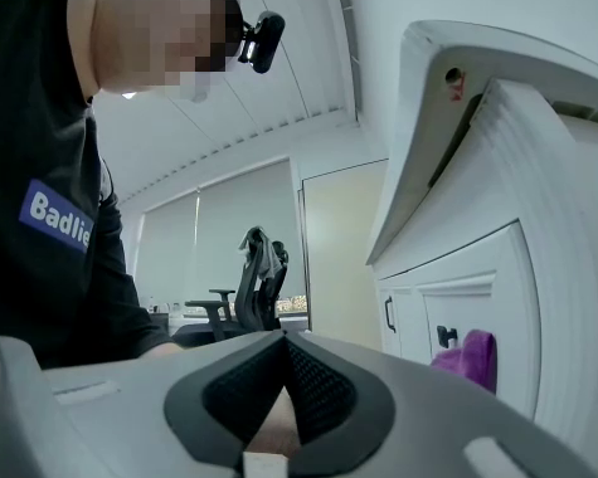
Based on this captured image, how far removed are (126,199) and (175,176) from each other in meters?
1.733

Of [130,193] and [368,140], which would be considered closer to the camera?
[368,140]

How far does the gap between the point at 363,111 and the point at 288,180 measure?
1358mm

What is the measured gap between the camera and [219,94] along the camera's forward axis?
187.3 centimetres

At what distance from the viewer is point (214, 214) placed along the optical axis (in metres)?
2.853

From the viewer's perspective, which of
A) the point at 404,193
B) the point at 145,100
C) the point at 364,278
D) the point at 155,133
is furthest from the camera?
the point at 155,133

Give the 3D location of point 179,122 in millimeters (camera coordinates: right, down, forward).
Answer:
(-1620, -1600, 2093)

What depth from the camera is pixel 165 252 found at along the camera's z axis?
2990 mm

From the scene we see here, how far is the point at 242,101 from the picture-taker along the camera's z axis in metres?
2.028

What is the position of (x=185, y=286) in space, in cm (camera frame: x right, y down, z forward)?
(-178.4, 75.0, 268.6)

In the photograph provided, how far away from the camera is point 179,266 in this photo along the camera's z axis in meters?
2.816

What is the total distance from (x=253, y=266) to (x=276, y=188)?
1.628 m

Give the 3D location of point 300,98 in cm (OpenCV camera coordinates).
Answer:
(2.9, -179.6, 211.8)

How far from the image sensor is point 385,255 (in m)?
0.623

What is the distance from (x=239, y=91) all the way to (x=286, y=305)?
2.658 m

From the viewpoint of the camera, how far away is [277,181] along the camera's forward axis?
266.8 cm

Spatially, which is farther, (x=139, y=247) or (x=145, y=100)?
(x=139, y=247)

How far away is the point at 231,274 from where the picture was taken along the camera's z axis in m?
2.512

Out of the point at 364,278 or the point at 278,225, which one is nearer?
the point at 364,278

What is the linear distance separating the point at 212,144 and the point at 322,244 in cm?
241.2

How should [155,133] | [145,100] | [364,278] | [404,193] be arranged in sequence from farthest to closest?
[155,133], [145,100], [364,278], [404,193]

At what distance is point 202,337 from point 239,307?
31.2 cm

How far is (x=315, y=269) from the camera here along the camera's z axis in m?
1.493
